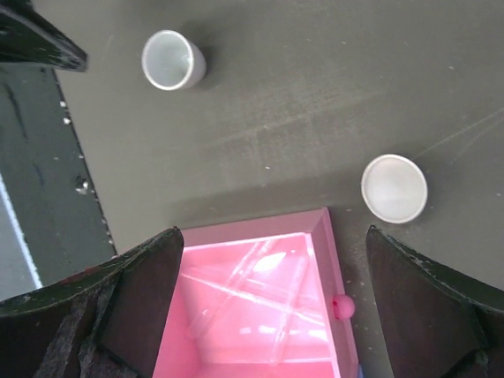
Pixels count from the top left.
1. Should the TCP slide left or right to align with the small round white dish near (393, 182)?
Right
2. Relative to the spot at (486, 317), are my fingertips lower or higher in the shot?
Higher
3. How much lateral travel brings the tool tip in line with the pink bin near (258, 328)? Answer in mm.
Left 20 millimetres
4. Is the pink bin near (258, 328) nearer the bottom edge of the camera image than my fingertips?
Yes
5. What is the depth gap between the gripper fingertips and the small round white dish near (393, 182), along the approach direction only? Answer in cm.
9.4 centimetres
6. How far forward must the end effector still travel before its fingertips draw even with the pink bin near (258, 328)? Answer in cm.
3.1 centimetres
